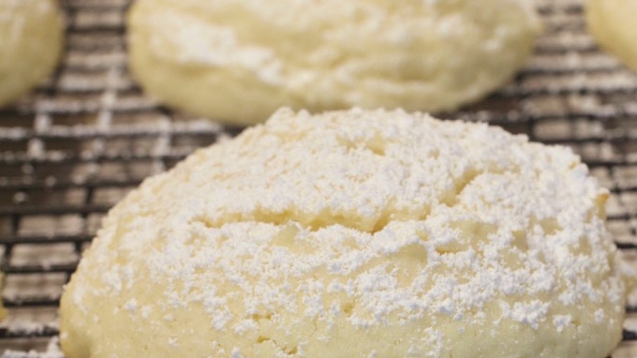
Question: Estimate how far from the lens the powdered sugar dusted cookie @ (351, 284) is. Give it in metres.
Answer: I'd estimate 0.16 m.

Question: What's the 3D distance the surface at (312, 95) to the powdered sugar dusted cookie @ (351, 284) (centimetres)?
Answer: I'd say 6 cm.

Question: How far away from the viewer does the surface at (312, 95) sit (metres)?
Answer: Estimated at 0.21 m.

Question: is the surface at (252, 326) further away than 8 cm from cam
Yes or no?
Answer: Yes

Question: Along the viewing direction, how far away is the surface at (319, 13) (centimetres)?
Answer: I'd say 21 cm.

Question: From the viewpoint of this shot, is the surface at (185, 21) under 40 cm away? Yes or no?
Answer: Yes

